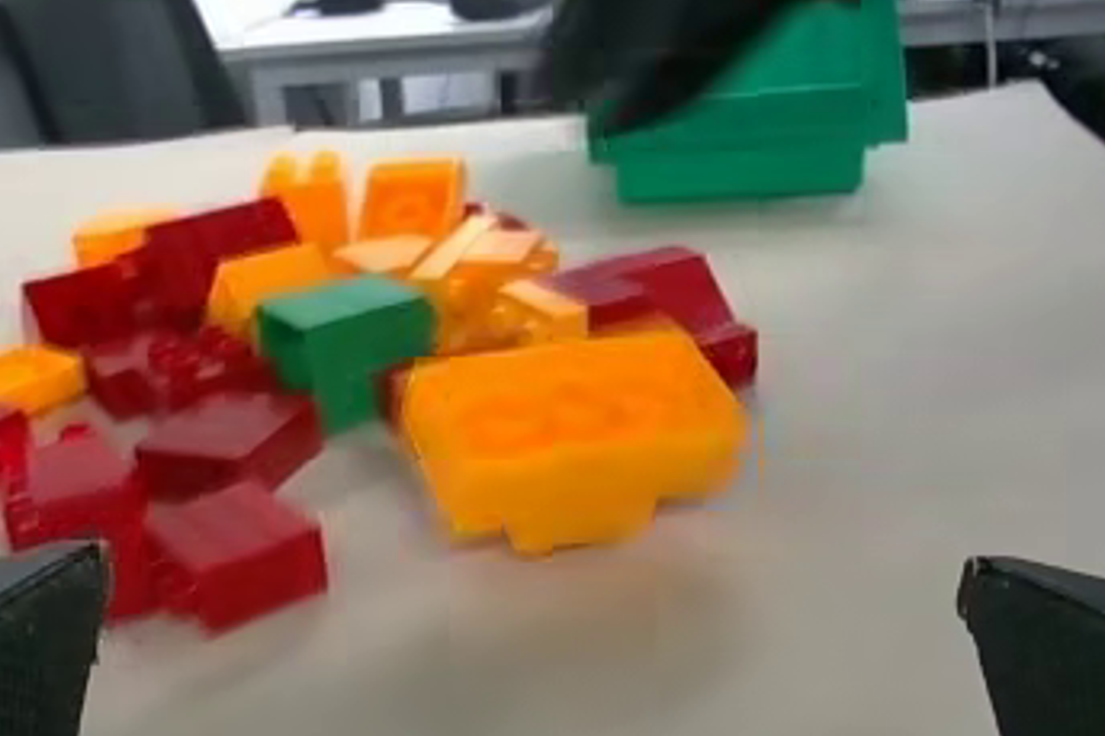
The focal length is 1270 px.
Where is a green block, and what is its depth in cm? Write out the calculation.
Position in the image: (332, 335)
Edges: (290, 386), (401, 283)
Size in pixels = sqrt((401 - 290)**2 + (386 - 283)**2) = 151 px
Real size ~ 4.2 cm
Depth = focal length * real size / size in pixels = 1270 * 4.2 / 151 = 35.3 cm
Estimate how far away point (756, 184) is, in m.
0.52
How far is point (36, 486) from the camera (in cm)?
26.5
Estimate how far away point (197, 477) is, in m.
0.30
